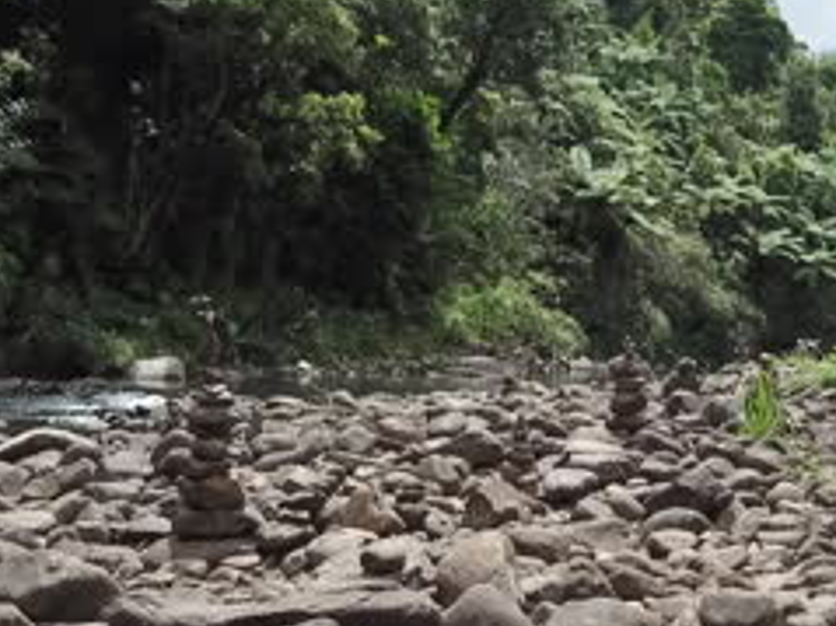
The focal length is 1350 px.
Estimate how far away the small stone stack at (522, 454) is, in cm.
694.7
